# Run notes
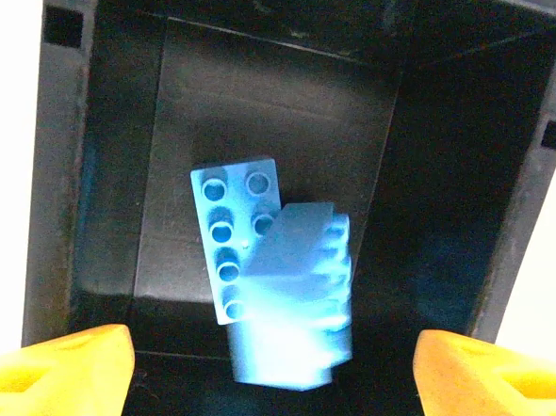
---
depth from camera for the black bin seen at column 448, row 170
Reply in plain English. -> The camera depth at the black bin seen at column 448, row 170 is 12.0 cm.
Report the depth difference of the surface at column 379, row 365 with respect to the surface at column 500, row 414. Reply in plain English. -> In this image, the surface at column 379, row 365 is behind the surface at column 500, row 414 by roughly 8.1 cm.
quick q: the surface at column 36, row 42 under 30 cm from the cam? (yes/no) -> Yes
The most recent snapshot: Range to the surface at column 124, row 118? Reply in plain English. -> The surface at column 124, row 118 sits 10.4 cm from the camera.
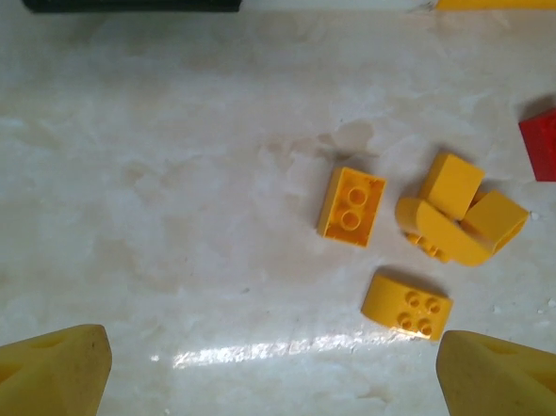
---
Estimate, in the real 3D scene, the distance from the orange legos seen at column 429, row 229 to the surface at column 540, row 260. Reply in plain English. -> The distance of the orange legos seen at column 429, row 229 from the surface at column 540, row 260 is about 12.1 cm.
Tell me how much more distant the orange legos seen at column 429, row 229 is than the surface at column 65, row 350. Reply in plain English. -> Along the depth axis, the orange legos seen at column 429, row 229 lies beyond the surface at column 65, row 350 by 16.8 cm.
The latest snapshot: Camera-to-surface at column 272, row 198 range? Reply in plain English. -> The camera sees the surface at column 272, row 198 at a depth of 26.0 cm.
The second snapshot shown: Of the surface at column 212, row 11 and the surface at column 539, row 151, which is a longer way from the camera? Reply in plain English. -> Between the surface at column 212, row 11 and the surface at column 539, row 151, the more distant from the lens is the surface at column 539, row 151.
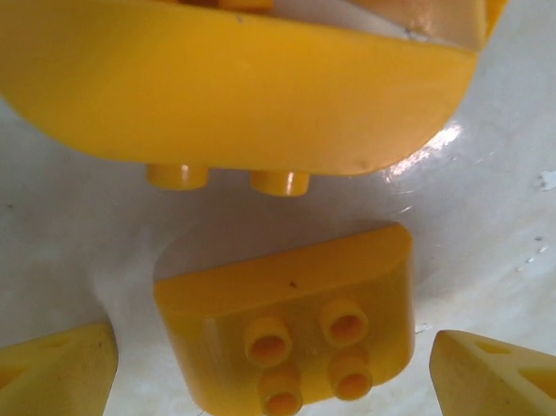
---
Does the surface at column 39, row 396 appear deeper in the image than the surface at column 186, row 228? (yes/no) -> No
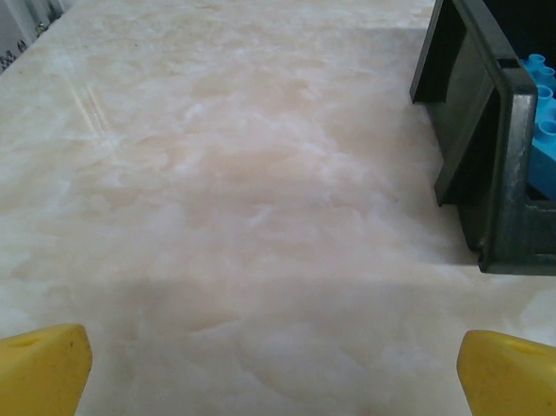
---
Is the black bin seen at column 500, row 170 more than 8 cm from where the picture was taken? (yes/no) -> Yes
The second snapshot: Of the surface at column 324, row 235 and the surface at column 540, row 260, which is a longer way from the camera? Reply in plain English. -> Of the surface at column 324, row 235 and the surface at column 540, row 260, the more remote from the camera is the surface at column 540, row 260.
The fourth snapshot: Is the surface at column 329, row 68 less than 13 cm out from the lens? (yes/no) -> No
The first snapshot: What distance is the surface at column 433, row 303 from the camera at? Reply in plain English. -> The image puts the surface at column 433, row 303 at a depth of 11.7 cm.
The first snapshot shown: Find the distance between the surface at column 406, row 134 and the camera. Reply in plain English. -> The distance from the camera to the surface at column 406, row 134 is 14.9 cm.
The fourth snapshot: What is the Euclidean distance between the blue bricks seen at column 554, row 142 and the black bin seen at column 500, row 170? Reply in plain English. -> The vector from the blue bricks seen at column 554, row 142 to the black bin seen at column 500, row 170 has a length of 5.0 cm.
